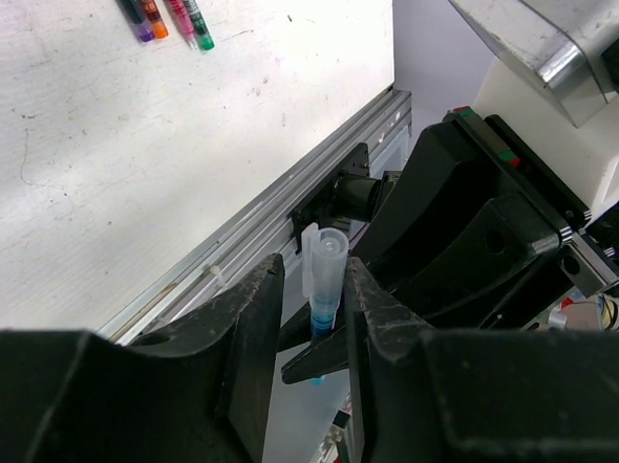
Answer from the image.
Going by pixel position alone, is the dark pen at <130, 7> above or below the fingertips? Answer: above
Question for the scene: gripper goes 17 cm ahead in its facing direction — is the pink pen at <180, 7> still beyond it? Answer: yes
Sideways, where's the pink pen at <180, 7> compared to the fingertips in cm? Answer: 10.3 cm to the left
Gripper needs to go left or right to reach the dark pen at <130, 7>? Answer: left
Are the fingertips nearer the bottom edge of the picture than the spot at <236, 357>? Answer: no
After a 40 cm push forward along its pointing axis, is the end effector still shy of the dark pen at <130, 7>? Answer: no
